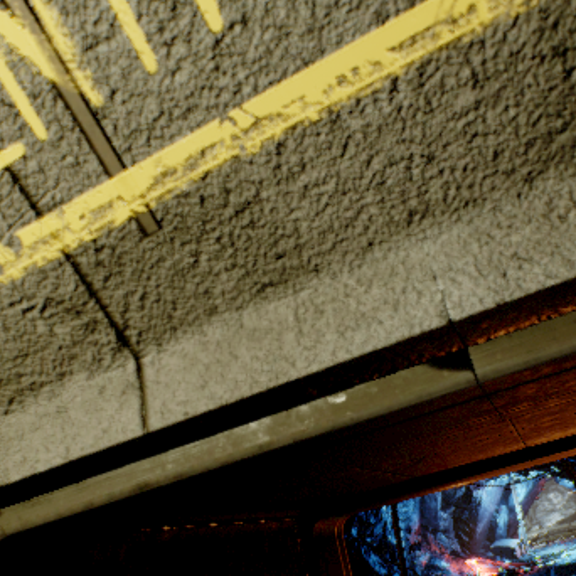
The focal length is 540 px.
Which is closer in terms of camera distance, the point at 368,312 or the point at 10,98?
the point at 368,312

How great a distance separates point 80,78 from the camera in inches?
26.5

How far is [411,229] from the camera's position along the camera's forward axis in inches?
25.3

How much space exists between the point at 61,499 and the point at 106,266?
441 mm

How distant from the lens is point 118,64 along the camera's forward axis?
2.16ft

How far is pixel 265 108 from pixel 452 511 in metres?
24.5

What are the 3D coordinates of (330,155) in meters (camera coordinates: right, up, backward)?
(0.05, 0.14, -0.64)

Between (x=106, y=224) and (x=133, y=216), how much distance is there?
39mm

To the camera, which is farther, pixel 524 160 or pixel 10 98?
pixel 10 98

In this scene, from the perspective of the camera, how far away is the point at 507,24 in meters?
0.56

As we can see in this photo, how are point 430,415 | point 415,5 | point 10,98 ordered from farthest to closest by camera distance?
point 430,415 → point 10,98 → point 415,5

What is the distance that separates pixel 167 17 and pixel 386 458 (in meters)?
1.12

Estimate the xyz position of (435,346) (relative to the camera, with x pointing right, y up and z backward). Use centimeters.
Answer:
(18, -7, -65)

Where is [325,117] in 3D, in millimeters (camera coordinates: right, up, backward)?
(44, 178, -627)

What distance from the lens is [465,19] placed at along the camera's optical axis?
571mm

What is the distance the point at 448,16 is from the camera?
574 millimetres

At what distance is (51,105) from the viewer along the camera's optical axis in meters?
0.69

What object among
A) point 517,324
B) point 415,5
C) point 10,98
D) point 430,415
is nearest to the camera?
point 415,5

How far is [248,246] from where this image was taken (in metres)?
0.69

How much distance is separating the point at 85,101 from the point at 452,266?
0.46 meters

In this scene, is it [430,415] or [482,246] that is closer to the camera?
[482,246]

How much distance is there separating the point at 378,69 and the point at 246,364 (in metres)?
0.36

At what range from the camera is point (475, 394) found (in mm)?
716
